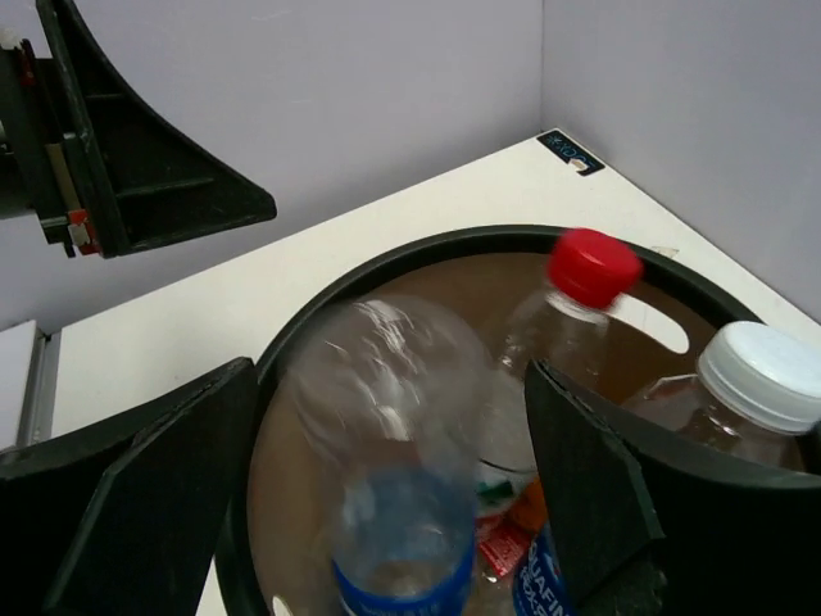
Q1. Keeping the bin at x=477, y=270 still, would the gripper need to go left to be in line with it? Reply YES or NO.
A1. NO

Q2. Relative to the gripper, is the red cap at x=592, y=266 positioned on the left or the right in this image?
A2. right

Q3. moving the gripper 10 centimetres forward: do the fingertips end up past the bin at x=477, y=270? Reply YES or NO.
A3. YES

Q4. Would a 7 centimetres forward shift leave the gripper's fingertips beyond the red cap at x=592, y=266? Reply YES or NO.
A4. YES

